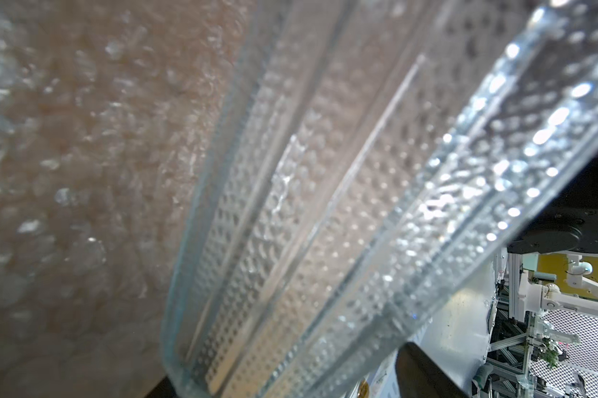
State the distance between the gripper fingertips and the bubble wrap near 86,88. 0.114 meters
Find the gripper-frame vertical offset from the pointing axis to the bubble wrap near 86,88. 0.087 meters up
